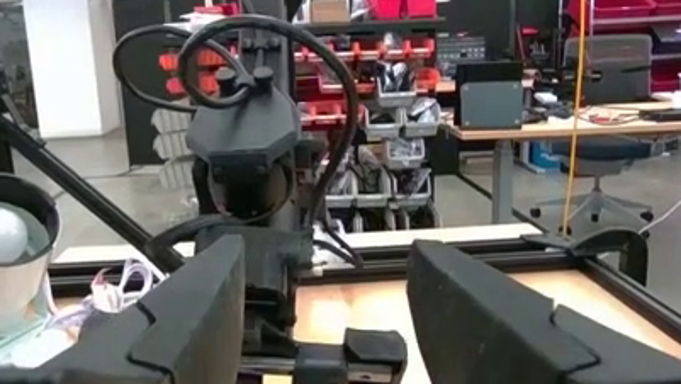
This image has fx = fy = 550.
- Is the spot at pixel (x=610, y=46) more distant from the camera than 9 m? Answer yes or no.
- No.
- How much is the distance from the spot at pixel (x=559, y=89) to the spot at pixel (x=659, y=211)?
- Approx. 1.10 m.
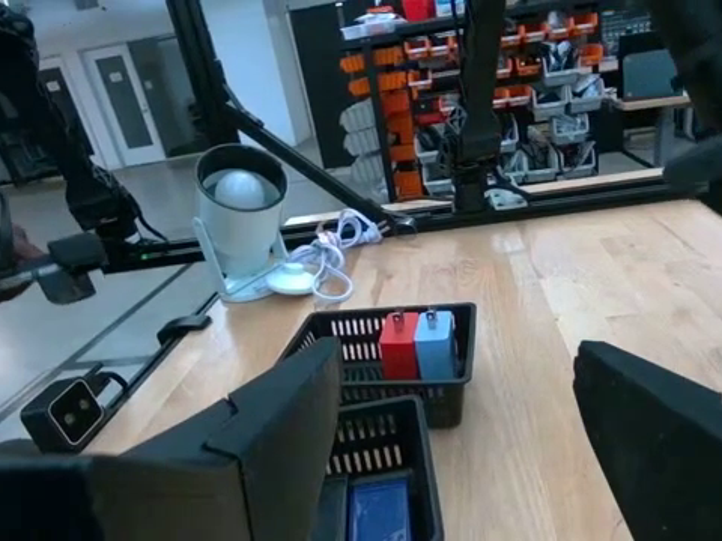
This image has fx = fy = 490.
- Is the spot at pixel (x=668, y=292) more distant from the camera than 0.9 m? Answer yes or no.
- No.
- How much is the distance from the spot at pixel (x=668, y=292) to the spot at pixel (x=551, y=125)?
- Approx. 2.00 m.
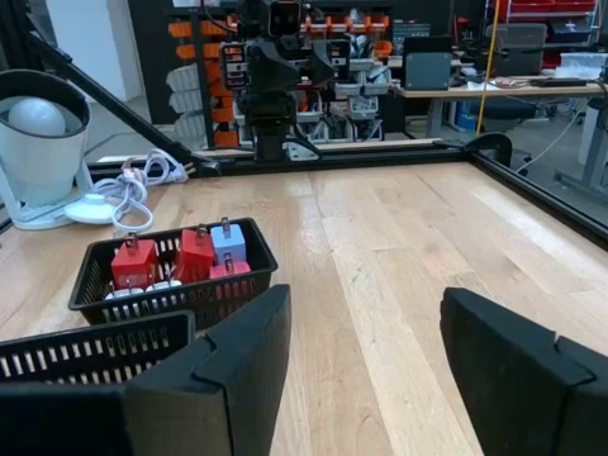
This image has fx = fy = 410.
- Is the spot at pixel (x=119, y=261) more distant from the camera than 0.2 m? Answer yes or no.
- Yes.
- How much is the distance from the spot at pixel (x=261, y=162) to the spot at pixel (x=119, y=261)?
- Approx. 0.42 m.
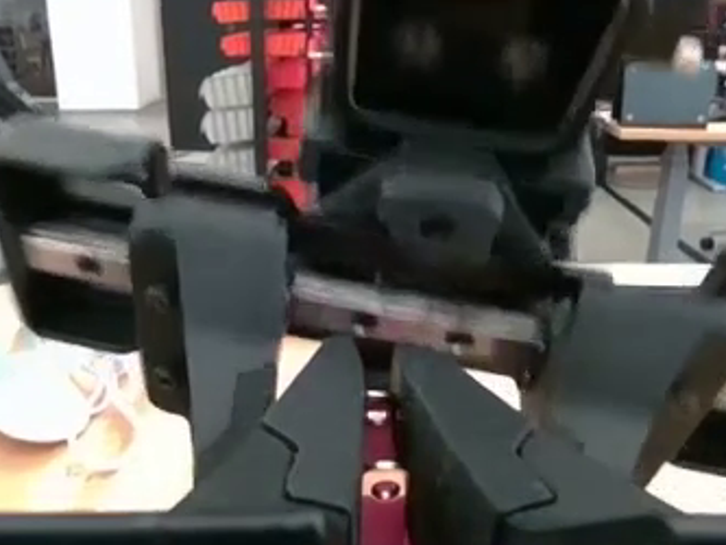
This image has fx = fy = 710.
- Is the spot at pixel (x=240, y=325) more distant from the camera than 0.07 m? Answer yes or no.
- Yes.
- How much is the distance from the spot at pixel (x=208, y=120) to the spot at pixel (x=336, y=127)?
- Approx. 2.79 m.
